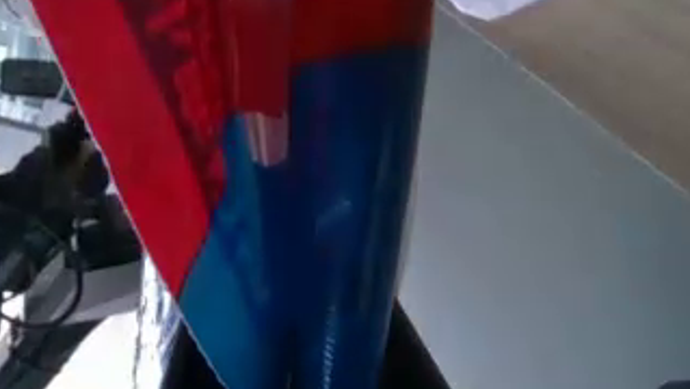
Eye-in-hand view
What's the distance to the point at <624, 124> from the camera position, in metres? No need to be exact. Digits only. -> 0.53
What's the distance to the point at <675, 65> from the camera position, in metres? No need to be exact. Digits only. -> 0.52
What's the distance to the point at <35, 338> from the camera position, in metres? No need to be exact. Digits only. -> 0.61
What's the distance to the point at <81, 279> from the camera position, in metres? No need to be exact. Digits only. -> 0.59
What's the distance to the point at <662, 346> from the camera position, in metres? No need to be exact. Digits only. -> 1.20
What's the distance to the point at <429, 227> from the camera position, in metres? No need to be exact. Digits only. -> 1.73
